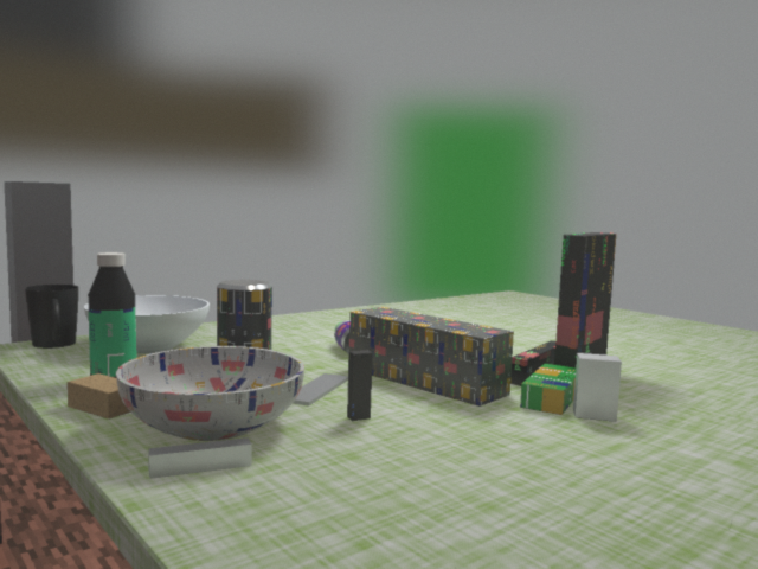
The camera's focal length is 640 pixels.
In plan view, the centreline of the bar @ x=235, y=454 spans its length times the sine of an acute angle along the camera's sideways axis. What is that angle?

68 degrees

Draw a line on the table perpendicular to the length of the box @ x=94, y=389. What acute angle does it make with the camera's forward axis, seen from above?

30 degrees

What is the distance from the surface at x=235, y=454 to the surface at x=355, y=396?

15.7 centimetres

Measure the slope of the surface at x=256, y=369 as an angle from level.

67 degrees

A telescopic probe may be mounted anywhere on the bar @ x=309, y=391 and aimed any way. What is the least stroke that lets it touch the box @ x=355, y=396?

5.5 centimetres

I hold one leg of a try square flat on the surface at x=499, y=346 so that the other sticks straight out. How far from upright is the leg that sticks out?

90 degrees

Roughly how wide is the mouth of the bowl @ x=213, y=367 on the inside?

17.0 centimetres

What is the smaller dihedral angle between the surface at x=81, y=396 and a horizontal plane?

90 degrees

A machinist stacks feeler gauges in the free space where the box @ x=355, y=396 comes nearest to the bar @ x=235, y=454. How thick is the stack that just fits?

13.3 centimetres

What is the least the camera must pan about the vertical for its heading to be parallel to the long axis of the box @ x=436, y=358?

48 degrees

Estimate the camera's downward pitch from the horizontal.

8 degrees

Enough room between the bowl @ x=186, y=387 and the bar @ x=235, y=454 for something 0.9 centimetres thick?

yep

